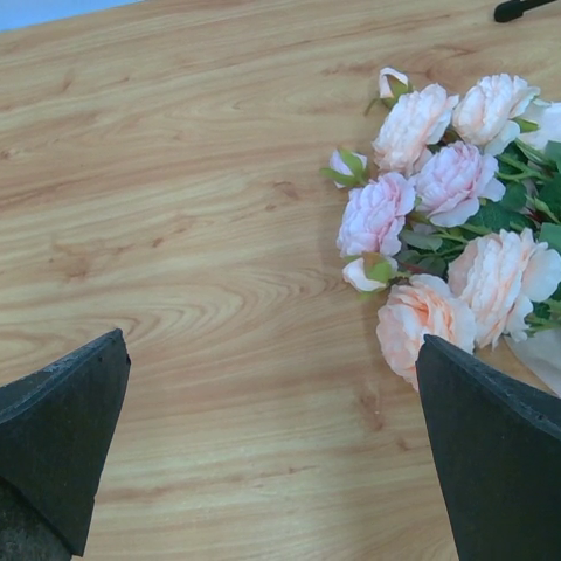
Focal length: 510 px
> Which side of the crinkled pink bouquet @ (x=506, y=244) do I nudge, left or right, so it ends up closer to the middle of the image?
right
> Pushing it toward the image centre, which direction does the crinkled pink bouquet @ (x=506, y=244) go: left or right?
left
